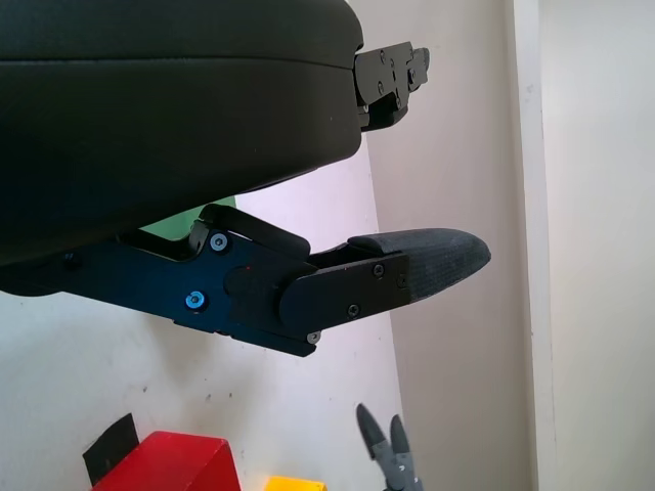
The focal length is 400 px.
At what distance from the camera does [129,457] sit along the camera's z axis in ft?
0.630
